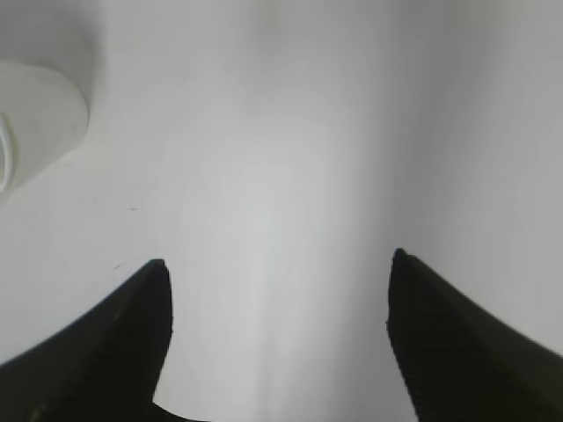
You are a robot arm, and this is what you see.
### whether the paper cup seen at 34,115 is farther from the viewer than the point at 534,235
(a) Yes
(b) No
(b) No

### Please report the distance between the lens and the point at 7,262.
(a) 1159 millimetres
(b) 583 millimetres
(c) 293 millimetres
(c) 293 millimetres

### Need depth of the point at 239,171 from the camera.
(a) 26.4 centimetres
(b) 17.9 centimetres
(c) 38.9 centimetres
(a) 26.4 centimetres

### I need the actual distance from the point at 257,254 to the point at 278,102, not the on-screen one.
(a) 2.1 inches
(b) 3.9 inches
(b) 3.9 inches

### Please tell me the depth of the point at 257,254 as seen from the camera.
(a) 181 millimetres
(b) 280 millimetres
(b) 280 millimetres

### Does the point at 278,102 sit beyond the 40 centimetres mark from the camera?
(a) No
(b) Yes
(a) No

